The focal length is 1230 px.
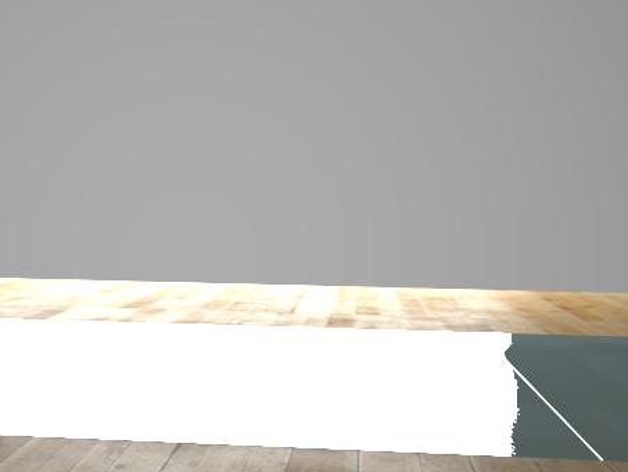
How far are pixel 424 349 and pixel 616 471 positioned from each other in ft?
6.22

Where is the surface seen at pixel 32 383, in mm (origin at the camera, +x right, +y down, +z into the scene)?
(-728, 383, 3140)

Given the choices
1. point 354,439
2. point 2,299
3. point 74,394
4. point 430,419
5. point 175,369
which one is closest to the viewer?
point 354,439

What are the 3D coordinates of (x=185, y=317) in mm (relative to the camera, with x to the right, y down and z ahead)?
(-543, 341, 5151)

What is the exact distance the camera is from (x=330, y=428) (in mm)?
2641

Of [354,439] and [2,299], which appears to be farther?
[2,299]

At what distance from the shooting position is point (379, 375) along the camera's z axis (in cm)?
350

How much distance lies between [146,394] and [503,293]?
4.36 metres

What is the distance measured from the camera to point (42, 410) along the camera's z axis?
2745 millimetres

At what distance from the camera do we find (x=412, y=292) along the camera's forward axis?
23.2 ft

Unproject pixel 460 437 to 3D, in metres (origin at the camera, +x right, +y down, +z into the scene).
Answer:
(0.30, 0.41, 2.58)

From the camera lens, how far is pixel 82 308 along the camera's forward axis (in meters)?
5.44

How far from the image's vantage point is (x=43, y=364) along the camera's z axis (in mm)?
3525

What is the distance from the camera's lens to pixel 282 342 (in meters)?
4.29

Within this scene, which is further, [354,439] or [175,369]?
[175,369]

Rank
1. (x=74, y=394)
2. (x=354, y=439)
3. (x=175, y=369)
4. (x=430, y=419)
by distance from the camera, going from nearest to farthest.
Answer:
(x=354, y=439) → (x=430, y=419) → (x=74, y=394) → (x=175, y=369)

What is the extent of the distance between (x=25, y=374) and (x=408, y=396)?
1.04m

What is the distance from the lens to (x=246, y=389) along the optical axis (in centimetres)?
316

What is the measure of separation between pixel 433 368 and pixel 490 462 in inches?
53.2

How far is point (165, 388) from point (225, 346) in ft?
3.21

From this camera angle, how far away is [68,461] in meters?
2.21

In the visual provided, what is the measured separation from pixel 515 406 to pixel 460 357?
37.7 inches

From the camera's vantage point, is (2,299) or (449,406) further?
(2,299)
